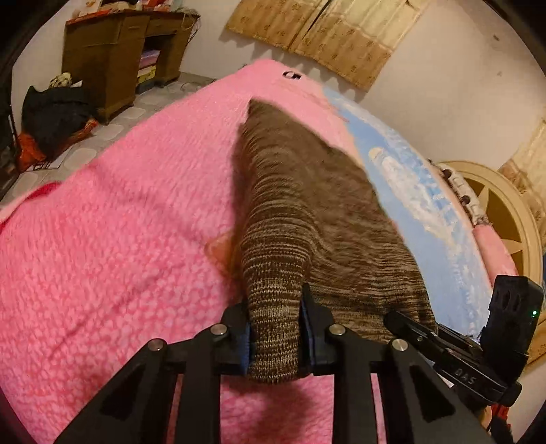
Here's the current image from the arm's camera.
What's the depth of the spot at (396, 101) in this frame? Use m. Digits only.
1.640
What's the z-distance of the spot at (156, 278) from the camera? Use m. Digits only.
0.110
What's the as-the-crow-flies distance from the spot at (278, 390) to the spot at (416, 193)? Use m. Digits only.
0.601
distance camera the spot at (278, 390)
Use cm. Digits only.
10.3
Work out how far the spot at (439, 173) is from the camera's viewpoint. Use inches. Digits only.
48.0
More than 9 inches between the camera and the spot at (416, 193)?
Yep
